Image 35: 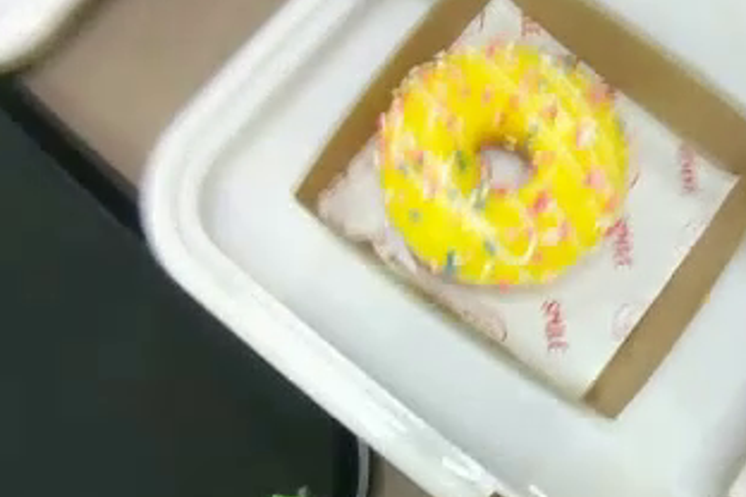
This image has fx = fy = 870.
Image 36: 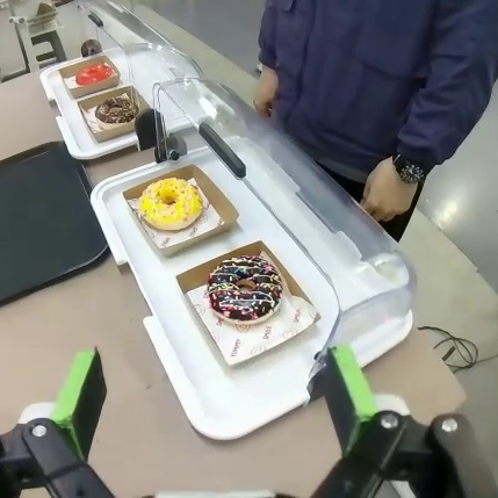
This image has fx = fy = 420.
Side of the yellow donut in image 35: right.
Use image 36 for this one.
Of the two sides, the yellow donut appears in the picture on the left.
